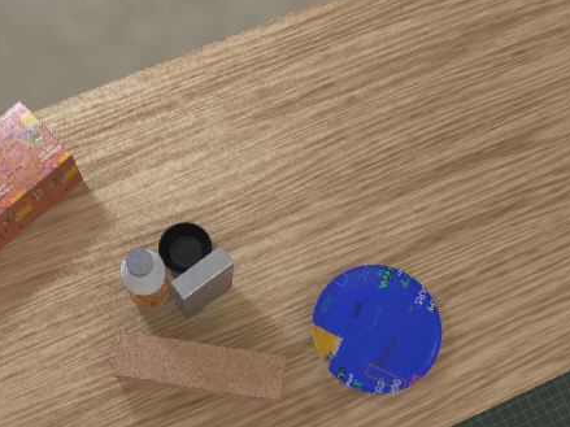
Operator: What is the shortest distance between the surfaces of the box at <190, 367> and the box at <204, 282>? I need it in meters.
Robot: 0.034
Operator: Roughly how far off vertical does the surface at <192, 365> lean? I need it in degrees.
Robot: 90
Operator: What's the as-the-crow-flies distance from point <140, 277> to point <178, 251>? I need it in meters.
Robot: 0.148
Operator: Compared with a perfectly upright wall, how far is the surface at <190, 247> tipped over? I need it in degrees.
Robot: 90
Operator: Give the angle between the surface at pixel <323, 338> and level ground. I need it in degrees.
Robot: 21
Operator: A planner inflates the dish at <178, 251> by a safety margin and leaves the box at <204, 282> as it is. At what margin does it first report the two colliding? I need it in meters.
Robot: 0.014
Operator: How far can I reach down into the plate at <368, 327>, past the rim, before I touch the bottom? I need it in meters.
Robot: 0.009
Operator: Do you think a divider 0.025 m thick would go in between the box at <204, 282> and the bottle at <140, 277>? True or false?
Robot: False
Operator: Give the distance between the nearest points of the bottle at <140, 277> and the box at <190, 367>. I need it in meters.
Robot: 0.040
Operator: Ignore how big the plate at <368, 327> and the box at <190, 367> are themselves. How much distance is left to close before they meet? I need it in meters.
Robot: 0.044
